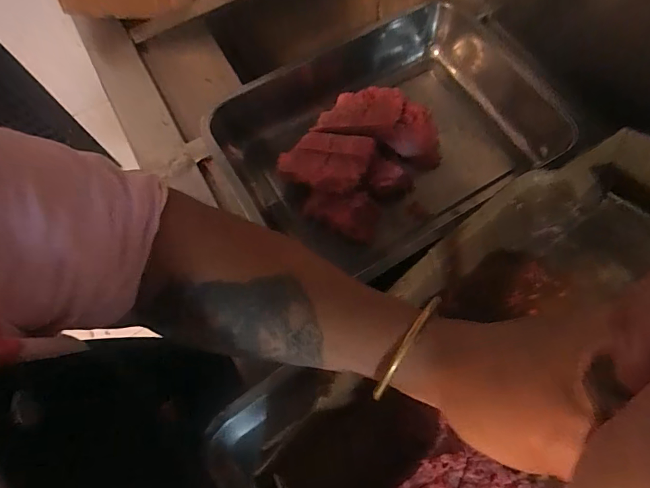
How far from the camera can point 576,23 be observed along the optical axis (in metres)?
0.85

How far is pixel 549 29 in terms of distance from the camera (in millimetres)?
860

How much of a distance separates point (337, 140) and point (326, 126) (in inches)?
1.30

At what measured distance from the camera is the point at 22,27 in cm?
89.3

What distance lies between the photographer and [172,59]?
2.483 feet

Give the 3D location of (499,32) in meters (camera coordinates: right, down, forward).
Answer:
(0.330, -0.399, 0.769)

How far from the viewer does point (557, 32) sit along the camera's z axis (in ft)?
2.86

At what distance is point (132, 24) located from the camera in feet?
2.50

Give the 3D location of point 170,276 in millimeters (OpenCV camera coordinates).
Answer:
(-95, 20, 267)

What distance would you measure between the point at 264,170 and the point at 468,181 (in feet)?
1.00

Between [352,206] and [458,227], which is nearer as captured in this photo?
[458,227]

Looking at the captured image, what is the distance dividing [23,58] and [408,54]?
84.3cm

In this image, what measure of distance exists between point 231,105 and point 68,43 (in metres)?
0.55

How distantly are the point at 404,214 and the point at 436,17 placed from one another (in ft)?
1.05

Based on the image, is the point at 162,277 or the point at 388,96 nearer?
the point at 162,277

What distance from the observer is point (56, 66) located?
3.159 ft

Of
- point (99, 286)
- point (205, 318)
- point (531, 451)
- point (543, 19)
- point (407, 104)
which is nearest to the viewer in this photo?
point (531, 451)

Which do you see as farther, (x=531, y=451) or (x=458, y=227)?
(x=458, y=227)

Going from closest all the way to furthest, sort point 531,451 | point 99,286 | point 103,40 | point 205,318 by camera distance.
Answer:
point 531,451, point 99,286, point 205,318, point 103,40

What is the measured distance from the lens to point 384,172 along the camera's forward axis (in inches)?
23.05

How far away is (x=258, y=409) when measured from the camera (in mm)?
497

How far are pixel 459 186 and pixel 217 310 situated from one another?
0.47 metres

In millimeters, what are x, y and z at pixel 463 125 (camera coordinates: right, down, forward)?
(222, -190, 653)
